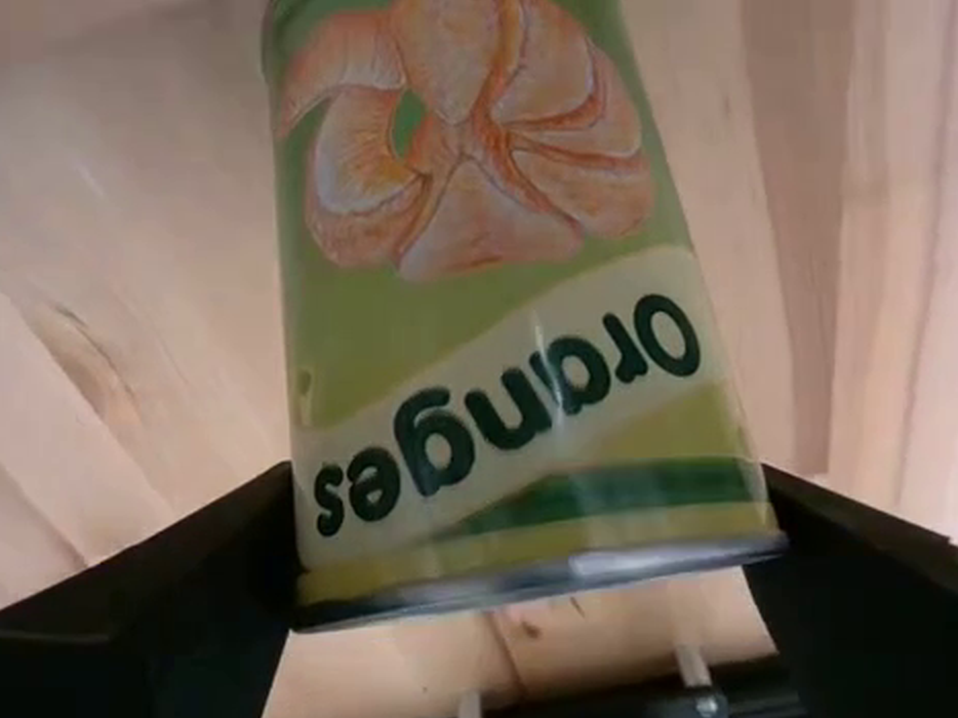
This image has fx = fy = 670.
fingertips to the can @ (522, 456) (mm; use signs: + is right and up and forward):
[-4, 21, -29]
